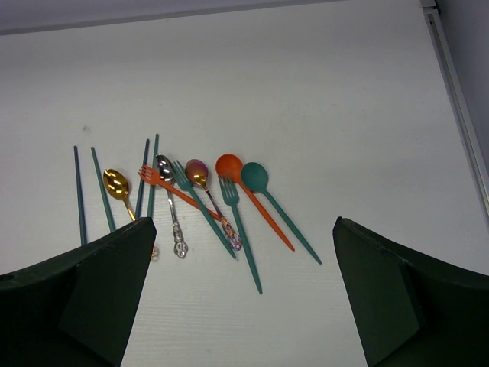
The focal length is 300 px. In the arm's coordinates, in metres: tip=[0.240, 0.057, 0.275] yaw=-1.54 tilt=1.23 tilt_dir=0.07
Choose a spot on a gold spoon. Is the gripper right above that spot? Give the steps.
Gold spoon: at (116, 183)
Where the gripper would land: (268, 273)
Gap right in the image ≈ -0.230 m
Gap up in the image ≈ 0.133 m
Image right, in the arm's axes = (cos(yaw), sin(yaw)) = (cos(-1.54), sin(-1.54)) = (0.031, -1.000)
Image up, in the arm's axes = (-sin(yaw), cos(yaw)) = (1.000, 0.031)
Move = gap right × image right + gap up × image up = -0.230 × (0.031, -1.000) + 0.133 × (1.000, 0.031) = (0.126, 0.234) m
Target = tip + move = (0.240, 0.057) + (0.126, 0.234) = (0.366, 0.291) m
Length of the move = √(0.126² + 0.234²) = 0.266 m
Lined up (within 0.02 m)? 0.266 ≥ 0.02, so no
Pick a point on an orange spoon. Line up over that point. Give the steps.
Orange spoon: at (229, 166)
Where the gripper would land: (268, 273)
Gap right in the image ≈ -0.053 m
Gap up in the image ≈ 0.156 m
Image right, in the arm's axes = (cos(yaw), sin(yaw)) = (cos(-1.54), sin(-1.54)) = (0.031, -1.000)
Image up, in the arm's axes = (-sin(yaw), cos(yaw)) = (1.000, 0.031)
Move = gap right × image right + gap up × image up = -0.053 × (0.031, -1.000) + 0.156 × (1.000, 0.031) = (0.154, 0.058) m
Target = tip + move = (0.240, 0.057) + (0.154, 0.058) = (0.394, 0.115) m
Length of the move = √(0.154² + 0.058²) = 0.165 m
Lined up already (within 0.02 m)? 0.165 ≥ 0.02, so no
